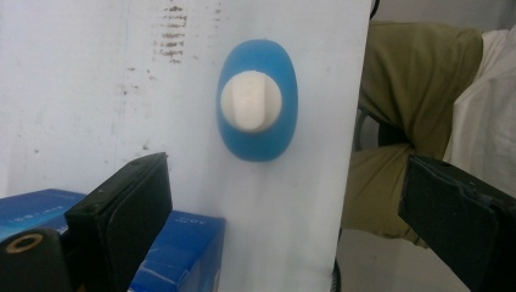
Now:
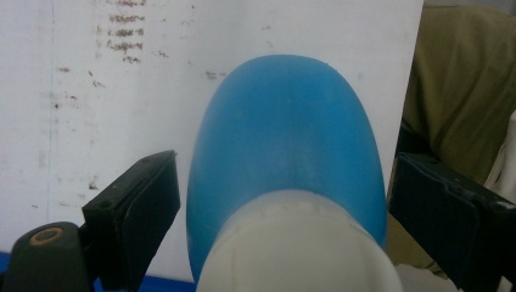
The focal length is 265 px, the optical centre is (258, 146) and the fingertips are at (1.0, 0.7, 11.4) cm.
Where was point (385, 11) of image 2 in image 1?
[343, 25]
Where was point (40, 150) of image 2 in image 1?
[112, 122]
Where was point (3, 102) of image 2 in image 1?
[91, 91]
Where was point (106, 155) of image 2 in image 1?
[155, 125]
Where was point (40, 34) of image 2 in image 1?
[118, 47]
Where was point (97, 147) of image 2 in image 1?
[150, 120]
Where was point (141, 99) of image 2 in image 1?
[181, 87]
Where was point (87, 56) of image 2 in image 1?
[146, 60]
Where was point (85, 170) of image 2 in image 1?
[141, 136]
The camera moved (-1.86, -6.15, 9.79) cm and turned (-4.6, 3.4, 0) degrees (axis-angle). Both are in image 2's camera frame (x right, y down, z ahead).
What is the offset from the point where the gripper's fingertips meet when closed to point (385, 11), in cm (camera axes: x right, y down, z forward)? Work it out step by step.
In image 1: (343, 25)
Lens distortion: small
With the camera's turn undone = (343, 25) rotated by (4.6, -3.4, 0) degrees = (329, 1)
Parallax in x = 329 - 385 = -56 px
Pixels from centre = 329 - 258 = 71 px
Depth = (focal length * move right - pixels from centre * move ahead) / parallax = (265 * (-1.86) - 71 * 9.79) / (-56) = (-492.9 - 695.09) / (-56) = -1187.99 / (-56) = 21.2 cm
Right of the camera: about 10.3 cm
Down from the camera: about -10.9 cm
From the fingertips = (right, down, depth) - fingertips = (10.3, -10.9, 21.2) - (1.0, 0.7, 11.4) = (9.3, -11.6, 9.8) cm
Between the fingers? no
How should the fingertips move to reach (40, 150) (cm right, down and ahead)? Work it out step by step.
In image 1: (112, 122)
Lens distortion: small
With the camera's turn undone = (112, 122) rotated by (4.6, -3.4, 0) degrees = (89, 99)
Parallax in y = 99 - 150 = -51 px
Pixels from centre = 99 - 146 = -47 px
Depth = (focal length * move down - pixels from centre * move ahead) / parallax = (265 * (-6.15) - (-47) * 9.79) / (-51) = (-1629.75 - (-460.13)) / (-51) = -1169.62 / (-51) = 22.9 cm
Right of the camera: about -19.0 cm
Down from the camera: about 0.3 cm
From the fingertips = (right, down, depth) - fingertips = (-19.0, 0.3, 22.9) - (1.0, 0.7, 11.4) = (-20.0, -0.4, 11.5) cm
Between the fingers? no
